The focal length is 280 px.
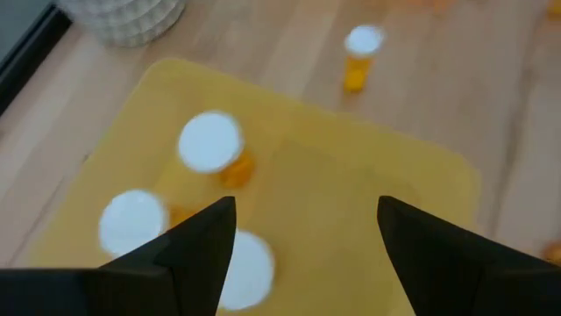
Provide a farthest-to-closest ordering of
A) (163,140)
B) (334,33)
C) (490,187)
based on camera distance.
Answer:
(334,33)
(163,140)
(490,187)

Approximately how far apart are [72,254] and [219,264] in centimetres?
24.2

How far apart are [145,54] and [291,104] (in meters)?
0.180

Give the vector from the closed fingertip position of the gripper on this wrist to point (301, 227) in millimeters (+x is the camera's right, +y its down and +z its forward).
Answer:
(5, 38, 130)

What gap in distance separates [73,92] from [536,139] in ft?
1.513

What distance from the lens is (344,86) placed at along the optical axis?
10.92 inches

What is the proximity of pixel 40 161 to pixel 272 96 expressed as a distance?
0.244 metres

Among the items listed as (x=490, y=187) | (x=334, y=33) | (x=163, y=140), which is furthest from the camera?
(x=334, y=33)

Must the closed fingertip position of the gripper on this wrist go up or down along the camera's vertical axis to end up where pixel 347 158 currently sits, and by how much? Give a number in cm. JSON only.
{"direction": "up", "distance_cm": 2.1}

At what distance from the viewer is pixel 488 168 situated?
24.0 centimetres

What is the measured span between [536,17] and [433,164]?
0.645 ft

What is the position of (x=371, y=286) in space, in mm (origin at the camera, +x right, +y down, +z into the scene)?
(69, 98, 220)

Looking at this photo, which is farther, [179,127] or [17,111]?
[17,111]

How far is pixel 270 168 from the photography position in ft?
0.853

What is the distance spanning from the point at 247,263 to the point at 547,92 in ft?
1.000

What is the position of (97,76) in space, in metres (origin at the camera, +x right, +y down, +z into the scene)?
(-0.207, -0.094, 0.314)

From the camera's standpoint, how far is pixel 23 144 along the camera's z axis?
294 mm

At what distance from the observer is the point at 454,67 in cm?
27.5

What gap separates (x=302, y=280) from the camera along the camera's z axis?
22.7 centimetres

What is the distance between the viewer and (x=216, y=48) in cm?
31.1

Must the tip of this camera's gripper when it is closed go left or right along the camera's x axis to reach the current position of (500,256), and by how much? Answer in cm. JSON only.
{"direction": "right", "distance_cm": 3.7}

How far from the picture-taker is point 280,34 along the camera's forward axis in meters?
0.308

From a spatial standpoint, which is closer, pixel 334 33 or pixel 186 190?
pixel 186 190

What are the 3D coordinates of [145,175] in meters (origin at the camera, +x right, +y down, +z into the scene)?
(-0.131, 0.015, 0.269)

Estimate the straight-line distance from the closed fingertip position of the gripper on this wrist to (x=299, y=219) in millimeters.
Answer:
136

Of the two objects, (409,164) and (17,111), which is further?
(17,111)

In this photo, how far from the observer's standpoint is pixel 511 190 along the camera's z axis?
0.765 feet
